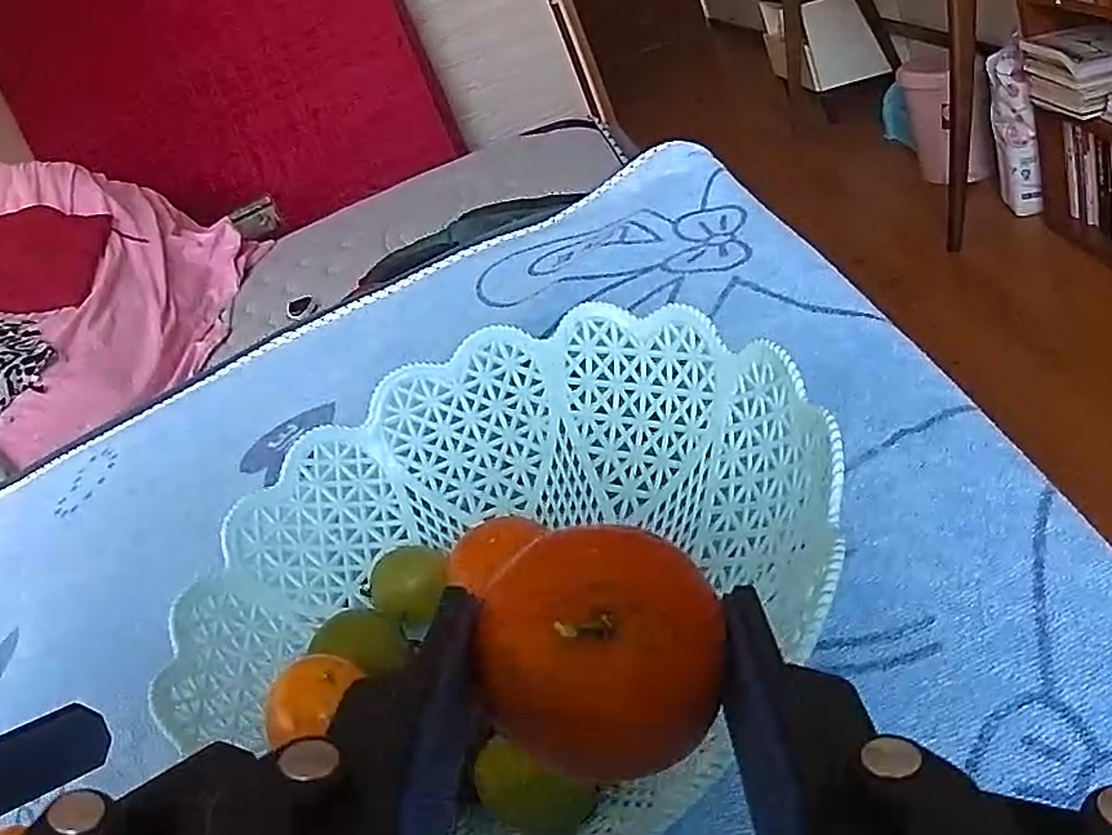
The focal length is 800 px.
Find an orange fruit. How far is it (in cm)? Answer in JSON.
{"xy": [597, 652], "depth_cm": 10.1}
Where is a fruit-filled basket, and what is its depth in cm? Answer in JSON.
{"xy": [618, 420], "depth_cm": 28.4}
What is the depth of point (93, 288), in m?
1.57
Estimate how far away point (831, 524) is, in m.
0.17
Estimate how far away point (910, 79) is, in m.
1.91
